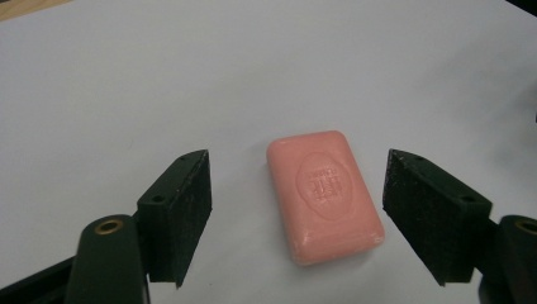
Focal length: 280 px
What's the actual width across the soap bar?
5.1 cm
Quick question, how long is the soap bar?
7.5 cm
